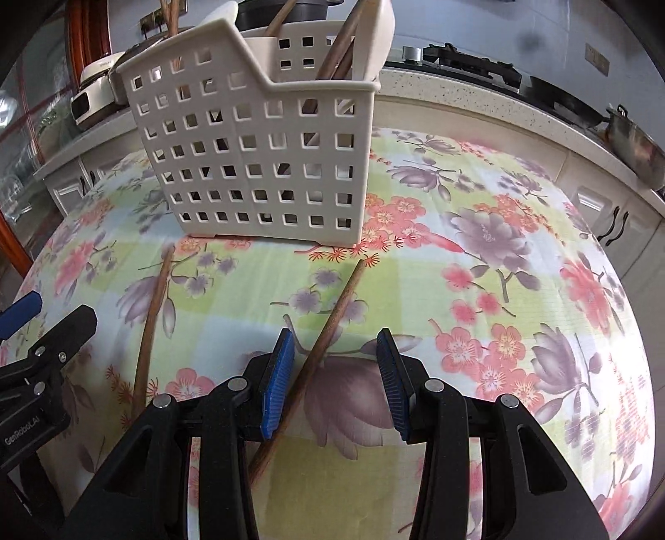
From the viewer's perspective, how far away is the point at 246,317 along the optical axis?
142 mm

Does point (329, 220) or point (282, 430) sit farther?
point (329, 220)

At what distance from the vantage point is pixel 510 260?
0.17m

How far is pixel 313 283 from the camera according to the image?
0.16 metres

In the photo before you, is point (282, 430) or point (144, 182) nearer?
point (282, 430)

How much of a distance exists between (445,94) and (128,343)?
433 mm

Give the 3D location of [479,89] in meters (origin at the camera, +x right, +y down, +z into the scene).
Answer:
(0.202, -0.257, 0.243)

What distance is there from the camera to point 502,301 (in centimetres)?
14.6

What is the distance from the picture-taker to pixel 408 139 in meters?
0.31

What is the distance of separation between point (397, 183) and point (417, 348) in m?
0.16

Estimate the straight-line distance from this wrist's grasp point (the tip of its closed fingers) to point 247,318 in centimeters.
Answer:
5.4

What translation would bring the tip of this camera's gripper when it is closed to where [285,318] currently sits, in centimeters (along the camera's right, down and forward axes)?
(-2.8, -1.2, 1.3)

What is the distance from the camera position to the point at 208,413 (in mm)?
61

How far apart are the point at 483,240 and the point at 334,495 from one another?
0.20m

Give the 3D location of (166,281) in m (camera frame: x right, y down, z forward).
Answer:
(-0.121, 0.005, 0.158)

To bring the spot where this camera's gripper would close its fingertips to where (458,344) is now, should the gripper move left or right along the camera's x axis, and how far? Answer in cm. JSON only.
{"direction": "right", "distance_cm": 6.9}

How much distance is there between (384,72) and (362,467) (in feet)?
1.28

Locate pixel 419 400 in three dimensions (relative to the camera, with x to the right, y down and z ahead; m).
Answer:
(0.028, 0.042, 0.075)

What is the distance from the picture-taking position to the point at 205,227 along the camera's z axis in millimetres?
174

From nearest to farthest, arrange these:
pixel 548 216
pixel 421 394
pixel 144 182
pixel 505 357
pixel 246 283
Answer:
pixel 421 394, pixel 505 357, pixel 246 283, pixel 548 216, pixel 144 182

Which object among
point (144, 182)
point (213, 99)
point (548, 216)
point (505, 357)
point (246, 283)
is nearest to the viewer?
point (213, 99)

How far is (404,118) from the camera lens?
1.040 ft

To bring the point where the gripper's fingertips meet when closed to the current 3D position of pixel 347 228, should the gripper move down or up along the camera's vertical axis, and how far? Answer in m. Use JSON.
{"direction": "up", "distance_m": 0.066}

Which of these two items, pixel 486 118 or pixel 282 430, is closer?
pixel 282 430

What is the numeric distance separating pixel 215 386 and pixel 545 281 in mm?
242

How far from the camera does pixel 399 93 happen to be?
276 mm

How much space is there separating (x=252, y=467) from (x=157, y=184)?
0.32 meters
